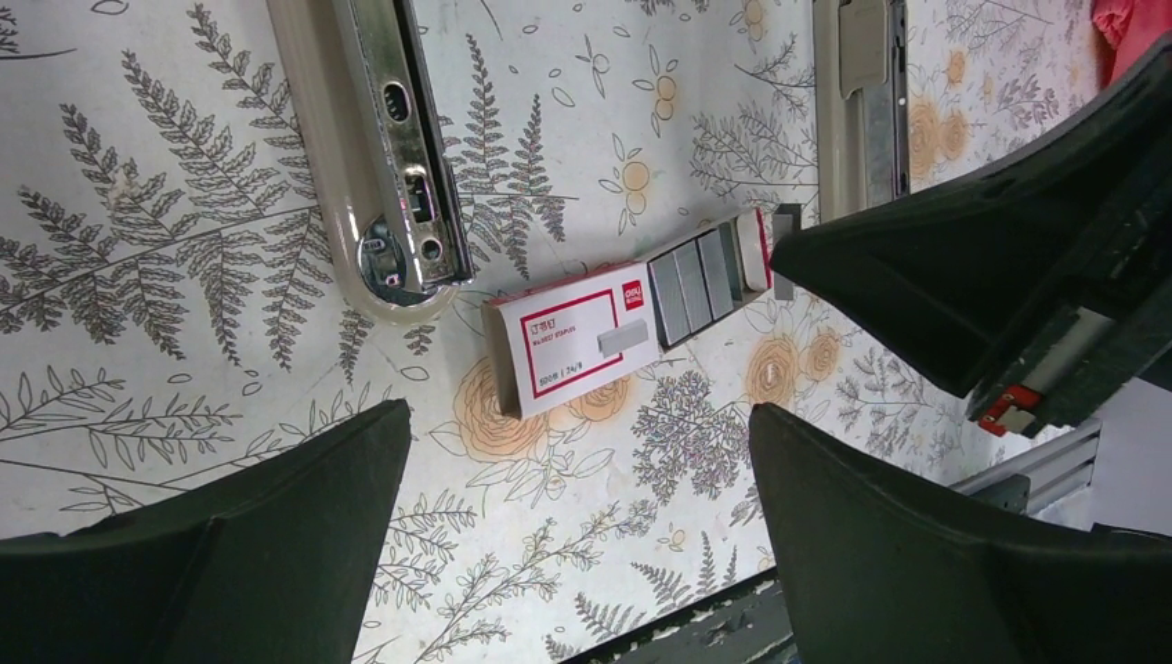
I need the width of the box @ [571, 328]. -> 0.039 meters
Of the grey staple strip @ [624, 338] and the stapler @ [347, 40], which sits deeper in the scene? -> the grey staple strip
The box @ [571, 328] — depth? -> 0.199 meters
